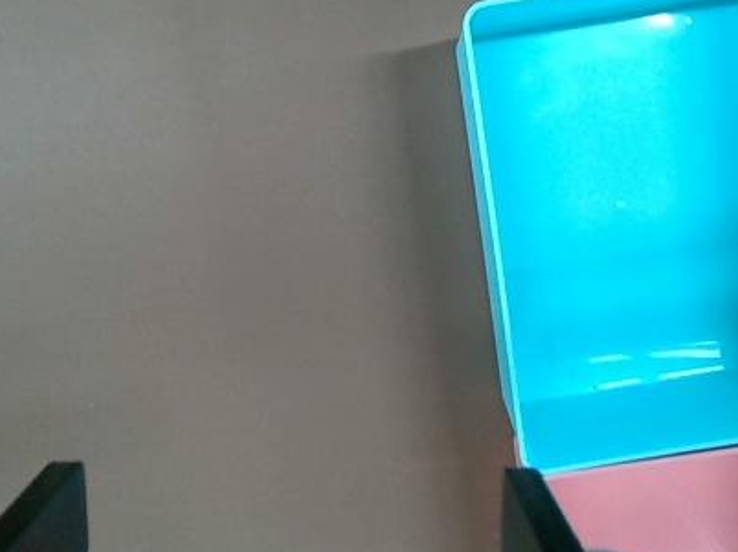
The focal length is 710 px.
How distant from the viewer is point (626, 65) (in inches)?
21.26

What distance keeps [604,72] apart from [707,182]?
0.393ft

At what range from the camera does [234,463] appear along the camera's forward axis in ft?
1.95

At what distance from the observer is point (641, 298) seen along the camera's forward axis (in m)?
0.58

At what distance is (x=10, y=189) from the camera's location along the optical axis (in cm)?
54.7

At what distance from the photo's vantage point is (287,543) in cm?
61.1

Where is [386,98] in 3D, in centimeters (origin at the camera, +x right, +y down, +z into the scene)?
(1.3, -13.8, 54.1)

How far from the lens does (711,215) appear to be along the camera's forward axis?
0.56 meters

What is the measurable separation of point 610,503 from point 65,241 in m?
0.49

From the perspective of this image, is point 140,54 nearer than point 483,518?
Yes

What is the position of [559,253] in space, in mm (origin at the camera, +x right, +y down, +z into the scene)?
(150, -18, 568)

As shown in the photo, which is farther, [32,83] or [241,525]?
[241,525]

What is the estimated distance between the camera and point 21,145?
0.54m

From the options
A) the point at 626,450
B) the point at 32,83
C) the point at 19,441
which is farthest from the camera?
the point at 19,441

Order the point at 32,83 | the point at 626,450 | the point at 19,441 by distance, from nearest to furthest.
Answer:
the point at 626,450 → the point at 32,83 → the point at 19,441

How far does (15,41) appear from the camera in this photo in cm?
52.5

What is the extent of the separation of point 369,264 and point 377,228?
0.03m

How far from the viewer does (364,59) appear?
1.755 ft

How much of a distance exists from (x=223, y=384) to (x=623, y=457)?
306 mm

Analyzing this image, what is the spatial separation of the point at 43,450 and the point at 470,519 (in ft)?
1.18

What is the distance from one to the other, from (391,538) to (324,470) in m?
0.08

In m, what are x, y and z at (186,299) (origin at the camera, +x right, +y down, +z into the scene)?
(-0.147, 0.019, 0.568)

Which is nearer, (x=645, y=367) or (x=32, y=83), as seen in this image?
(x=32, y=83)
